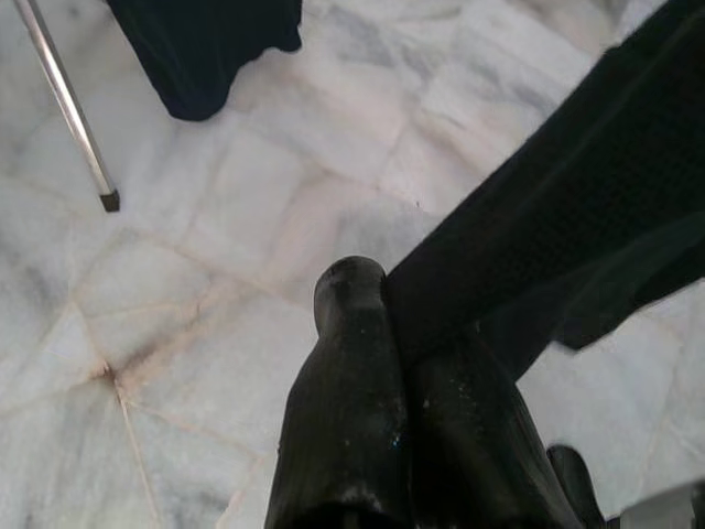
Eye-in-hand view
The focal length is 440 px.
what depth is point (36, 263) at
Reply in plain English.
I'd estimate 697mm.

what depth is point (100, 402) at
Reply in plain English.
I'd estimate 638mm.

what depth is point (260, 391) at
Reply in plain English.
I'd estimate 657mm.

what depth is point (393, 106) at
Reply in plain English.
I'd estimate 852mm.

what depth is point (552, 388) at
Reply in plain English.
I'd estimate 697mm.

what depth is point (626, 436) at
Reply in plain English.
I'd estimate 683mm.

